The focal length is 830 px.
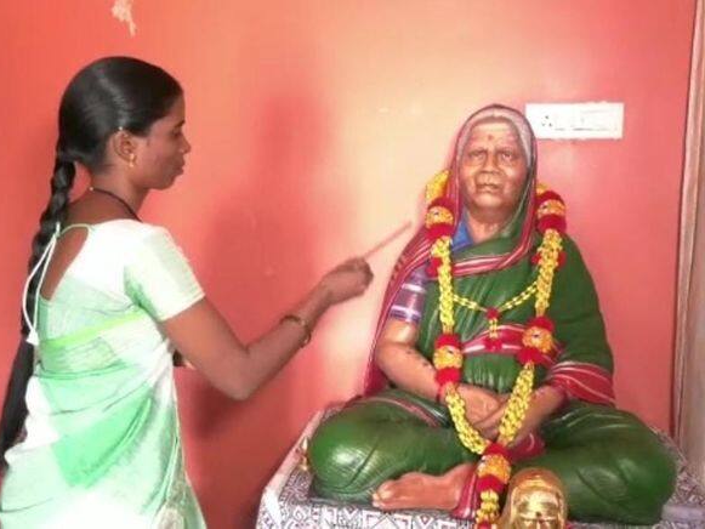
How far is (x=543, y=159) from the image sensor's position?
7.03 ft

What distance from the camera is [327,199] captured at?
2.24 metres

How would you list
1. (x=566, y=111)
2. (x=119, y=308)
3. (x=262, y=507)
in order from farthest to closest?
(x=566, y=111), (x=262, y=507), (x=119, y=308)

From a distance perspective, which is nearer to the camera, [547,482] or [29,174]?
[547,482]

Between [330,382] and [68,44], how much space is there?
3.84 ft

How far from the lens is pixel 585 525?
157 centimetres

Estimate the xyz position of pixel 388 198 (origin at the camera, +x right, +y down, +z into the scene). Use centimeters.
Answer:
(10, -18, 222)

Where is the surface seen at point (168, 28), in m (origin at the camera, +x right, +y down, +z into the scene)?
(-0.49, -0.63, 2.24)

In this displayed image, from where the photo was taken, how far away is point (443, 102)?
216 centimetres

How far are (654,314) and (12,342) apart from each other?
1794 mm

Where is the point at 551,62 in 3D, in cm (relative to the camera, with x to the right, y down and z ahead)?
(50, -51, 211)

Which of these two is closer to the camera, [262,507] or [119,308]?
[119,308]

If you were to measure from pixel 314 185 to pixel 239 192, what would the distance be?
0.69ft

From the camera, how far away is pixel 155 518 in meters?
1.37

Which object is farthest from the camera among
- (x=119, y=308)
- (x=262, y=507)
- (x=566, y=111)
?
(x=566, y=111)

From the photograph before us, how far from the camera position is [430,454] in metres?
1.66

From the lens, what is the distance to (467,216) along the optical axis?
1.98 m

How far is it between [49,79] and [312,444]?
51.6 inches

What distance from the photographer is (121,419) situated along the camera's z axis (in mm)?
1337

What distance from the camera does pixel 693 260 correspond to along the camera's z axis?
2.03 metres

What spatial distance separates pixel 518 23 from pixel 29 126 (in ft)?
4.45

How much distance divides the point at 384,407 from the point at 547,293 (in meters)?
0.44

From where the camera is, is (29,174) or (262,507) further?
(29,174)
